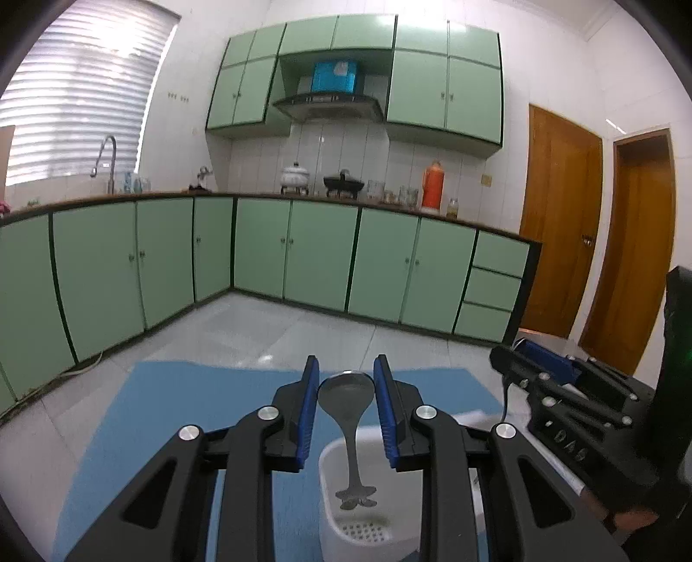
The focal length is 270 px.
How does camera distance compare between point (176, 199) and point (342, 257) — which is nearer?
point (176, 199)

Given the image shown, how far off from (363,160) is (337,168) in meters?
0.221

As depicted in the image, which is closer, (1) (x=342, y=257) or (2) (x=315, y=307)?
(1) (x=342, y=257)

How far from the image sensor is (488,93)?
46.34 inches

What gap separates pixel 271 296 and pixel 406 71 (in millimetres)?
1883

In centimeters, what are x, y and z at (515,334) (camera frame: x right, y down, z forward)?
(114.3, 26.8, 152.2)

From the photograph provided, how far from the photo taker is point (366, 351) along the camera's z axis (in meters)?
1.453

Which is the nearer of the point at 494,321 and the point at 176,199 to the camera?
the point at 176,199

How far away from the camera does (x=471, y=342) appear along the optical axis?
1.620 metres

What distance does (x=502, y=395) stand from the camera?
44.18 inches

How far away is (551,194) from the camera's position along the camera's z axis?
1.615 m

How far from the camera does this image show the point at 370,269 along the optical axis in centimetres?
165.9

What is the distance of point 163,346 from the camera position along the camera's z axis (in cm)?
114.5

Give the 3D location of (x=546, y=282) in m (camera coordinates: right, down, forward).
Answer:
(1.761, -0.104, 1.852)

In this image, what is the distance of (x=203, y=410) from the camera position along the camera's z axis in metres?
0.269

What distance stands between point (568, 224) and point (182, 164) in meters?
3.280

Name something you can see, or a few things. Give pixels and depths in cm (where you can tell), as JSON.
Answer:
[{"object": "steel spoon", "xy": [350, 432], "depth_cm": 10.9}, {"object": "white utensil holder", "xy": [333, 531]}]

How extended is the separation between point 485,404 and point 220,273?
6.117ft
